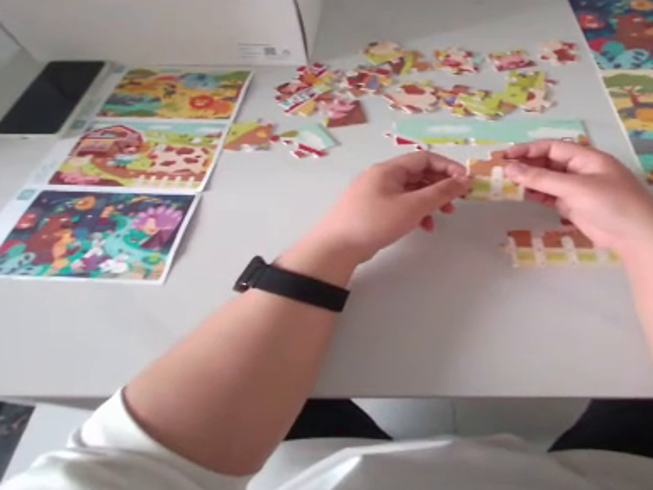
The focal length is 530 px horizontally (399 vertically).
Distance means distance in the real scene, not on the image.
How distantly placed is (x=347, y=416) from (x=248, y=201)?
35.8 centimetres

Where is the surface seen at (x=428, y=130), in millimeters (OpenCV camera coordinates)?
(113, -169, 566)

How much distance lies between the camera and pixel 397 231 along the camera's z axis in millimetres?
414

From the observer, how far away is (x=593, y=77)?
0.58 metres

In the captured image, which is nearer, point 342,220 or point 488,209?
point 342,220

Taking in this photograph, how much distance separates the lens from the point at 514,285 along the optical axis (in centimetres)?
45.8

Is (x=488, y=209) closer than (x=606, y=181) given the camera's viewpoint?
No

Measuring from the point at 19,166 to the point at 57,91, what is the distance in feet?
0.71

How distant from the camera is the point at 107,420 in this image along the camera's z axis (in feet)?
1.20

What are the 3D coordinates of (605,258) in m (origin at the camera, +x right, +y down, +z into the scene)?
(0.250, 0.017, 0.458)

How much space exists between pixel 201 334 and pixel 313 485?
230 millimetres

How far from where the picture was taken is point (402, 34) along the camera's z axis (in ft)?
2.19

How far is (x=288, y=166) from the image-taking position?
56.0 centimetres

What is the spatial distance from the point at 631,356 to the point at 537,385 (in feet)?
0.26

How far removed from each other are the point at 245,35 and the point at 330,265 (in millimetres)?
492

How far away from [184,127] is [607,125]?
476 millimetres

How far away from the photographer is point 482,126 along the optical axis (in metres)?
0.56

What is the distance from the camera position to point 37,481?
34.1cm

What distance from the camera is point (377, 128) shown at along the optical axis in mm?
575

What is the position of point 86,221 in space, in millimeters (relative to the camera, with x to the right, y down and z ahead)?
(-224, -35, 546)
